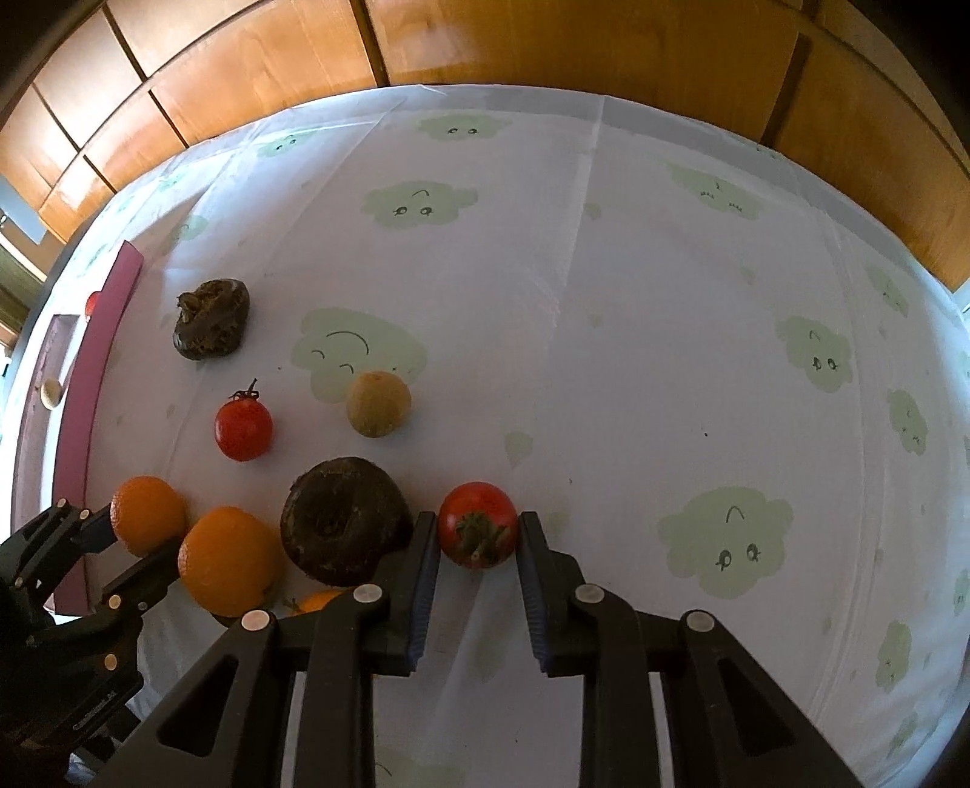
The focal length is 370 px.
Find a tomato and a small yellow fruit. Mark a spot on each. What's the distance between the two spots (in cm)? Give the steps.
Tomato: at (476, 518), depth ≈ 10.2 cm
Small yellow fruit: at (379, 397), depth ≈ 12.5 cm
Offset across the image ≈ 4.9 cm
Depth offset = 12.5 - 10.2 = 2.3 cm
Distance = sqrt(offset across the image^2 + depth offset^2) = sqrt(4.9^2 + 2.3^2) = 5.4 cm
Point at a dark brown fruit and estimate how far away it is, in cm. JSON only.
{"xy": [345, 513], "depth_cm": 10.8}
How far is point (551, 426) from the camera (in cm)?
13.5
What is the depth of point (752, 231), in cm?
15.7
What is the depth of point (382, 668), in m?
0.064
